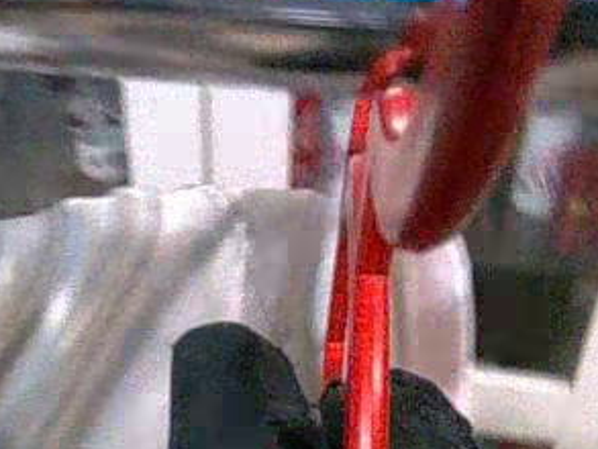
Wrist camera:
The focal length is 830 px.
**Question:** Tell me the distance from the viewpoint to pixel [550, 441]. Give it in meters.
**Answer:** Roughly 0.721 m.

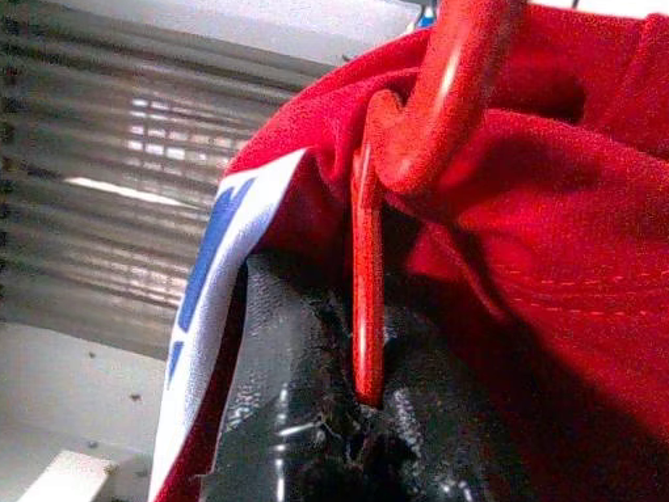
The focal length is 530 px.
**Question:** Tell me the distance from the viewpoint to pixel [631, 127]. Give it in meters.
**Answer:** Roughly 0.086 m.

